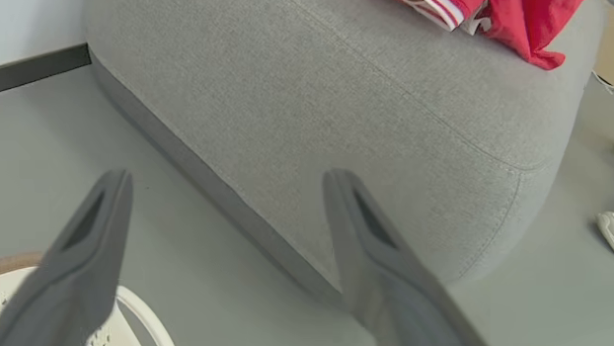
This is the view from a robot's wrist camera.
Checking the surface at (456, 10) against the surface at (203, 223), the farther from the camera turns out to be the surface at (203, 223).
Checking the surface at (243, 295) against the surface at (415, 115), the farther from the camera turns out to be the surface at (243, 295).
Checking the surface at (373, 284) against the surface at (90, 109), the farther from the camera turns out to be the surface at (90, 109).
